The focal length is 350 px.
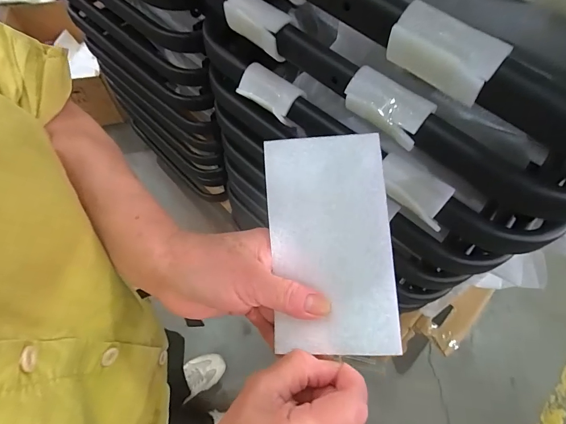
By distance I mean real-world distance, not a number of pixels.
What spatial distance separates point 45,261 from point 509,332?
4.599ft

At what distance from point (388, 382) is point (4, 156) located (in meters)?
1.254

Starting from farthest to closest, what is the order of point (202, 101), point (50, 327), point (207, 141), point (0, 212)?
point (207, 141) → point (202, 101) → point (50, 327) → point (0, 212)

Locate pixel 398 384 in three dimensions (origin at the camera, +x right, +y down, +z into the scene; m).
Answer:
(0.381, 0.565, 1.164)

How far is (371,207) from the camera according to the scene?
0.230 m

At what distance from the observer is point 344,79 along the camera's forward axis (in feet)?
1.136

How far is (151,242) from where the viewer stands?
226 mm

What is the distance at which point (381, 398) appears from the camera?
1159mm

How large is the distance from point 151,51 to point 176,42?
0.095 meters

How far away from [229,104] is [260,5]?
7.78 inches

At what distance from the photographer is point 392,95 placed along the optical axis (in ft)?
1.059

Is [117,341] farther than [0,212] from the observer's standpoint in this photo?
Yes

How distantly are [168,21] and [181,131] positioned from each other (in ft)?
1.097

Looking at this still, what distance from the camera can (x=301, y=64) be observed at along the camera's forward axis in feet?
1.255

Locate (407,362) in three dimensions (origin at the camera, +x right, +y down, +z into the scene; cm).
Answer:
(40.5, 48.8, 114.3)

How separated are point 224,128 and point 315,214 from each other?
45.8cm

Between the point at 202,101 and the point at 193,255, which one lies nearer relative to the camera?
the point at 193,255

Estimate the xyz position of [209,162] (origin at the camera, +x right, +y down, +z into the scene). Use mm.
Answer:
(-219, -148, 1041)

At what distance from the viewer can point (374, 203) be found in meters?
0.230

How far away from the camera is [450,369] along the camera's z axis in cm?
116.4

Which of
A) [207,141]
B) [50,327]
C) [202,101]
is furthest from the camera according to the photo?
[207,141]

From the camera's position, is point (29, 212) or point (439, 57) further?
point (439, 57)

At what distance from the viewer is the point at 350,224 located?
23.4 centimetres
